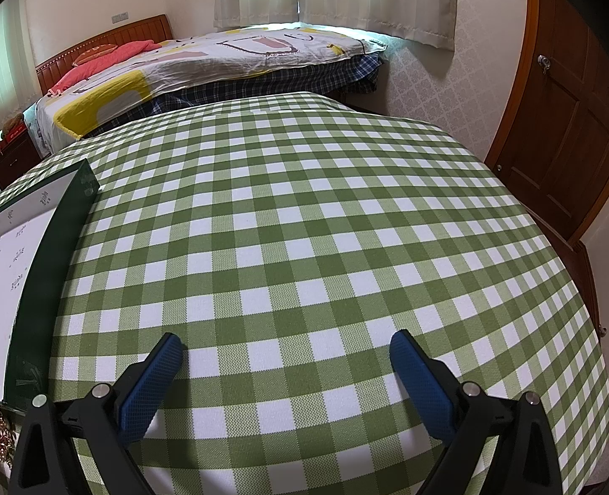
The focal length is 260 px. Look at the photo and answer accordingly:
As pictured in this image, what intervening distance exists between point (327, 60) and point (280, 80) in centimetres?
27.4

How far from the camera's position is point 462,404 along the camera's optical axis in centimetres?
5.7

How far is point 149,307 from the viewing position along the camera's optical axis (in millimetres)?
117

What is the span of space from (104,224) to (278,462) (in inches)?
7.83

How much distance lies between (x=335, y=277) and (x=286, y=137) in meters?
0.163

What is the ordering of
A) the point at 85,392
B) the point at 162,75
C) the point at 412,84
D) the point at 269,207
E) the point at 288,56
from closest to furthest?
the point at 85,392 < the point at 269,207 < the point at 162,75 < the point at 288,56 < the point at 412,84

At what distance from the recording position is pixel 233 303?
4.85 inches

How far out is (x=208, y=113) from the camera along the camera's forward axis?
335mm

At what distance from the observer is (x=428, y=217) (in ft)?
0.569

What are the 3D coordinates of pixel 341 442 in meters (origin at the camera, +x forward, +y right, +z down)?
(0.083, 0.017, 0.080)

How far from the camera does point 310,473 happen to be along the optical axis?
0.242 feet

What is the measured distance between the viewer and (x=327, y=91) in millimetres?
937

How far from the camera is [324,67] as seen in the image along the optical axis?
81.4 centimetres

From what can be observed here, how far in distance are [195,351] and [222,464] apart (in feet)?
0.179

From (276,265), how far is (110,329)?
0.337 ft

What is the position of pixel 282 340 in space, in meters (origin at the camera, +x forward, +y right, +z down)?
(0.113, -0.010, 0.043)

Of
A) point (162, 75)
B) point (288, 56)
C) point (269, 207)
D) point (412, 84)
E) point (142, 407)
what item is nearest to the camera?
point (142, 407)

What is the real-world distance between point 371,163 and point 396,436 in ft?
0.662

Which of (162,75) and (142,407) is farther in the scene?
(162,75)

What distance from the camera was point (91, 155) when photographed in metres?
0.223

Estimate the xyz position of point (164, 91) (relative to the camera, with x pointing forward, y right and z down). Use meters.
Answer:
(0.426, -0.295, -0.350)

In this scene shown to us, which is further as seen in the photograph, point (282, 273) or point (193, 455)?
point (282, 273)
